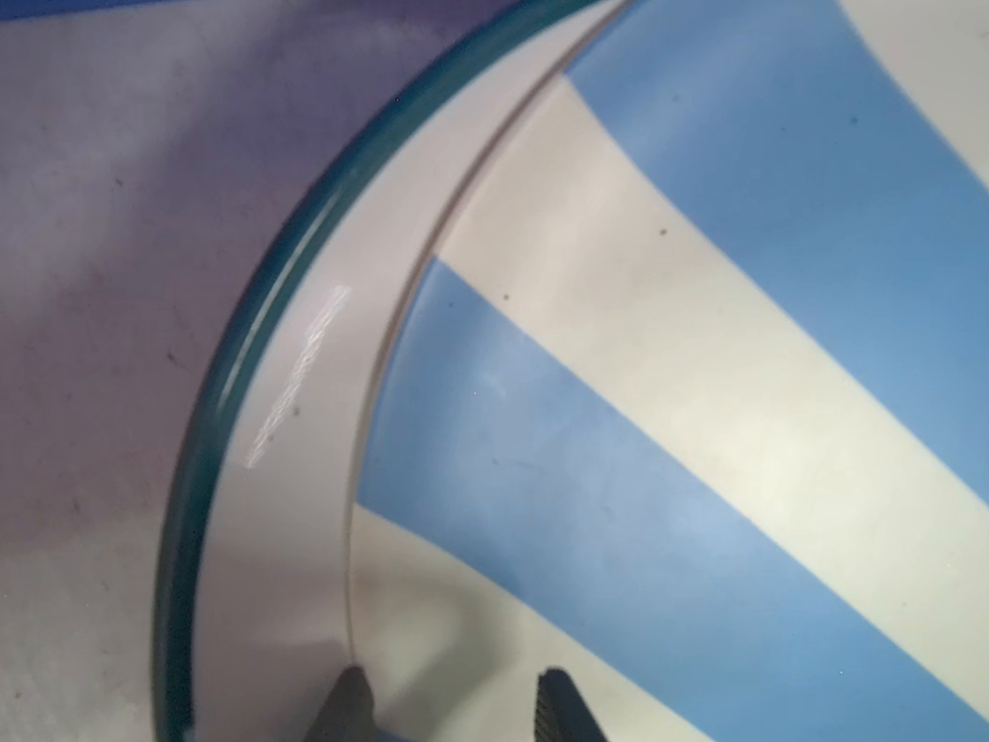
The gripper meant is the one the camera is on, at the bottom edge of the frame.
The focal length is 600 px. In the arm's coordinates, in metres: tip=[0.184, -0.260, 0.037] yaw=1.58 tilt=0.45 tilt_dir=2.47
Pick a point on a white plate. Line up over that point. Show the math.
White plate: pixel (299, 399)
Spot straight below the gripper: (436, 690)
Error right in the picture: about -0.022 m
Error up in the picture: about 0.048 m
Picture right, in the arm's axes = (cos(yaw), sin(yaw)) = (cos(1.58), sin(1.58)) = (-0.009, 1.000)
Picture up, in the arm's axes = (-sin(yaw), cos(yaw)) = (-1.000, -0.009)
Move = error right * picture right + error up * picture up = -0.022 * (-0.009, 1.000) + 0.048 * (-1.000, -0.009) = (-0.048, -0.022) m
New position = tip + move = (0.184, -0.260) + (-0.048, -0.022) = (0.136, -0.282) m
Distance to move = sqrt((-0.048)^2 + (-0.022)^2) = 0.053 m
Already lined up (within 0.02 m)? 0.053 >= 0.02, so no
